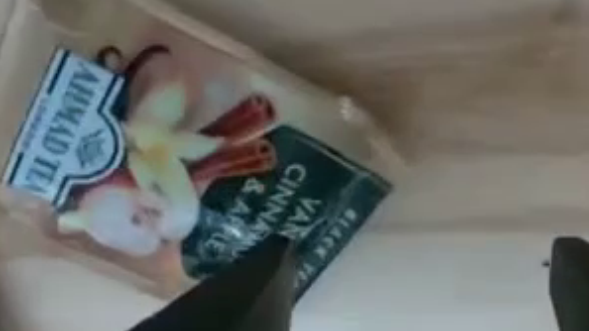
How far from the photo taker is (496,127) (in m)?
0.127

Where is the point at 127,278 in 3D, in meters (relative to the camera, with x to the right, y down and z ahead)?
(-0.037, 0.025, 0.151)

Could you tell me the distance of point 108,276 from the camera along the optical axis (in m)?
0.151

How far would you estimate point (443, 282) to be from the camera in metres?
0.149

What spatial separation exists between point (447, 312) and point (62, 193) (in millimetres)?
90

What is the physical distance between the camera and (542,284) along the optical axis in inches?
5.82

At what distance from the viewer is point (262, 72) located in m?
0.121

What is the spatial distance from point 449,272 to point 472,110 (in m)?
0.042

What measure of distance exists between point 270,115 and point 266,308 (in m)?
0.047

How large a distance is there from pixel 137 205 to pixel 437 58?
0.066m

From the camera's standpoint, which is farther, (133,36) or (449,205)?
(449,205)

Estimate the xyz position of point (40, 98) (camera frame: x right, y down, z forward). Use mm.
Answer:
(-46, -12, 122)

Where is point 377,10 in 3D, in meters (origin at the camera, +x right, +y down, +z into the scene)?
(0.015, -0.028, 0.116)

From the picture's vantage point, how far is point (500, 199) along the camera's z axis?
0.136 m

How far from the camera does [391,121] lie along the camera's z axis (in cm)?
12.8

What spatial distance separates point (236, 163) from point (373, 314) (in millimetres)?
55

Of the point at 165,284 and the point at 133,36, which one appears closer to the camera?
the point at 133,36

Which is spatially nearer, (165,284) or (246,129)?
(246,129)

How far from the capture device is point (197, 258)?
142 millimetres

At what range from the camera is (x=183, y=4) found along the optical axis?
0.387 ft

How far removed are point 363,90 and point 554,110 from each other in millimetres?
38
